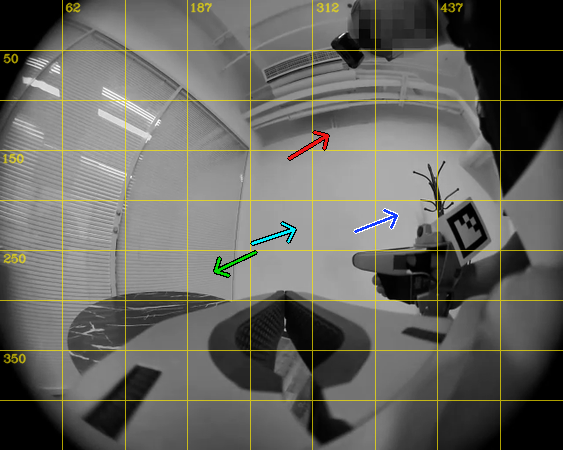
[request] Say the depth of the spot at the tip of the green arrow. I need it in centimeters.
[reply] Approx. 116cm
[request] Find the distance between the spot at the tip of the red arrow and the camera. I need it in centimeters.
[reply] Approx. 145cm
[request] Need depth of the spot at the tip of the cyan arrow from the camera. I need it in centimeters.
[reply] Approx. 133cm
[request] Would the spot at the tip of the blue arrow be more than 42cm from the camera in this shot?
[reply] Yes
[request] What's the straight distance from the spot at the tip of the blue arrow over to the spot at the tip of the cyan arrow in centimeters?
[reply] Approx. 99cm
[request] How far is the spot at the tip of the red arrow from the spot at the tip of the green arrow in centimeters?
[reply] Approx. 201cm
